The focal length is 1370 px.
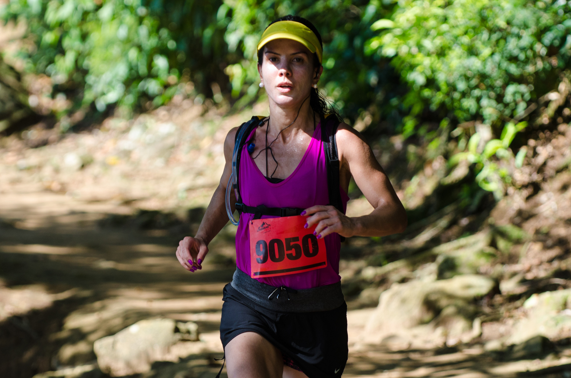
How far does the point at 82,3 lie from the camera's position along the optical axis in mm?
22216

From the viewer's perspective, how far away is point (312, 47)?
15.7 ft

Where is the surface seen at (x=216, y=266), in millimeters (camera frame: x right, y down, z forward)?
(-854, 959, 16797)

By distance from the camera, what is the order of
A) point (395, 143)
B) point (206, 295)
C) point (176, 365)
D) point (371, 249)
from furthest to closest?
point (395, 143)
point (371, 249)
point (206, 295)
point (176, 365)

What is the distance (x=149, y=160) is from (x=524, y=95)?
13.6 metres

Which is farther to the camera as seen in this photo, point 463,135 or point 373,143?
point 373,143

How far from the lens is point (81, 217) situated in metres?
20.5

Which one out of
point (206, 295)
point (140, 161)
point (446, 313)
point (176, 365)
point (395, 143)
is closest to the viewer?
point (176, 365)

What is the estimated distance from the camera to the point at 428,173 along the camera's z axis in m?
18.1

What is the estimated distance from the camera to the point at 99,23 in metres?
26.4

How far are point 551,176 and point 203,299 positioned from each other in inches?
157

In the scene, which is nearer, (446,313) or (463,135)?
(446,313)

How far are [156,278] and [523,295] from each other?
5.11 m

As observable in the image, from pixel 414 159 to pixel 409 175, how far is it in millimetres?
237

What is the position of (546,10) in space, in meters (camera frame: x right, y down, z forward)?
(2.20, -1.51, 11.54)

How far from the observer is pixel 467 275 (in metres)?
12.4

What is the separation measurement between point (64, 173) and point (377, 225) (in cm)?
2148

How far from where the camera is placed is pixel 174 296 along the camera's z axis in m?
14.3

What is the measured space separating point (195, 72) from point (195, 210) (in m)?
7.56

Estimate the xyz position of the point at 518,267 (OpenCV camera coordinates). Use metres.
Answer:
(2.24, 0.76, 13.13)

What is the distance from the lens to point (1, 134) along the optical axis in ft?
94.6

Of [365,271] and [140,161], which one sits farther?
[140,161]

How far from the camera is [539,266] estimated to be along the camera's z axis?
12.8 meters
